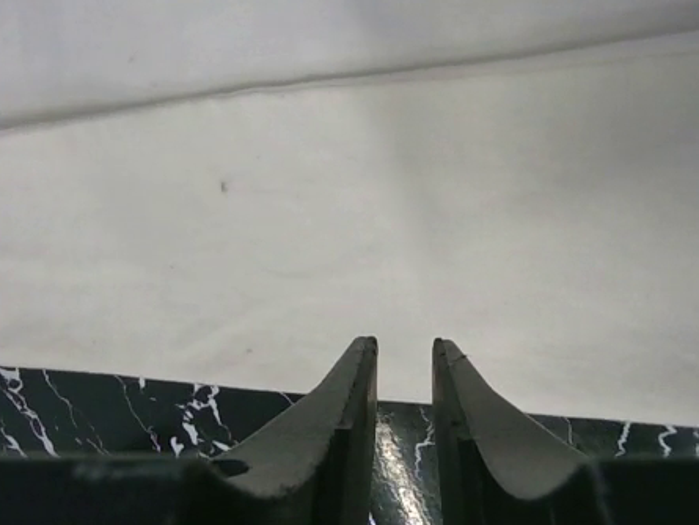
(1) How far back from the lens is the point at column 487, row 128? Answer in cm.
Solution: It's 18.5 cm away.
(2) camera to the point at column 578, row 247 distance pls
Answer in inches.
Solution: 7.5 in from the camera.
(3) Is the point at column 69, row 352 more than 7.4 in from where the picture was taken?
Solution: Yes.
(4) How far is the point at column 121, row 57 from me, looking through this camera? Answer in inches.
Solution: It's 9.1 in away.
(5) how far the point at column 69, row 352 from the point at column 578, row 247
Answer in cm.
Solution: Roughly 26.4 cm in a straight line.
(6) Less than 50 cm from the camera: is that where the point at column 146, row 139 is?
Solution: Yes.
